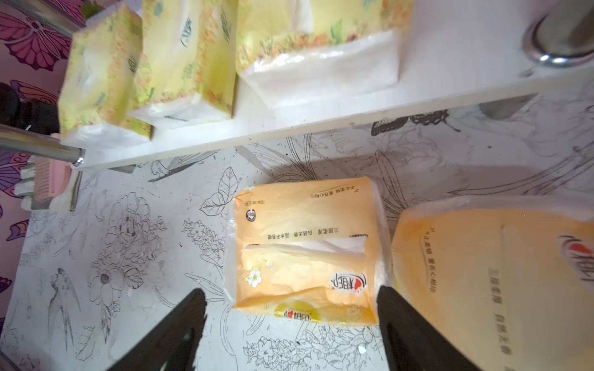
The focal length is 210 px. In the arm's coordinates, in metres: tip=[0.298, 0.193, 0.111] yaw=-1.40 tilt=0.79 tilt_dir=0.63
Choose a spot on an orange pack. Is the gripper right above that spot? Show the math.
Orange pack: at (304, 243)
Spot straight below the gripper: (331, 274)
Offset right in the image ≈ -0.021 m
Offset up in the image ≈ 0.021 m
Image right, in the arm's axes = (cos(yaw), sin(yaw)) = (cos(-1.40), sin(-1.40)) = (0.170, -0.985)
Image up, in the arm's axes = (-sin(yaw), cos(yaw)) = (0.985, 0.170)
Move = offset right × image right + offset up × image up = -0.021 × (0.170, -0.985) + 0.021 × (0.985, 0.170) = (0.017, 0.024) m
Target = tip + move = (0.298, 0.193) + (0.017, 0.024) = (0.315, 0.217) m
Distance to move = √(0.017² + 0.024²) = 0.029 m
Lined up (within 0.02 m)? 0.029 ≥ 0.02, so no
